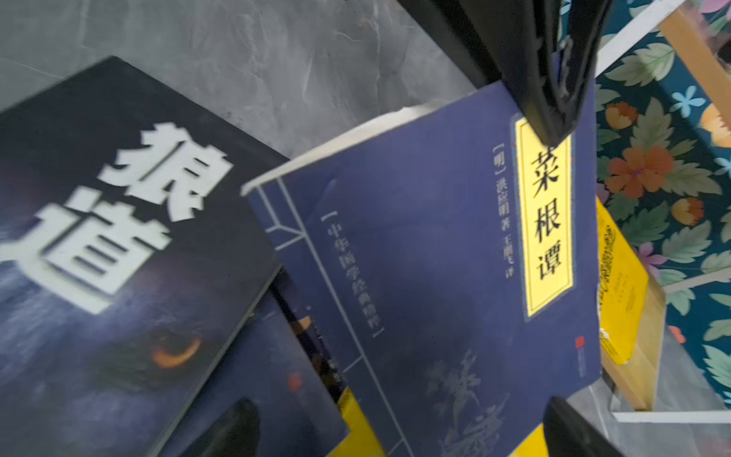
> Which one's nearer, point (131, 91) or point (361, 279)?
Point (361, 279), it seems.
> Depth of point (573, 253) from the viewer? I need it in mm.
141 mm.
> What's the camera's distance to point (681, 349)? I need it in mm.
Roughly 431 mm.
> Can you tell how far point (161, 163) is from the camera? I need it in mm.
Somewhere near 181 mm.
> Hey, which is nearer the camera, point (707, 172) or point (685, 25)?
It looks like point (685, 25) is nearer.
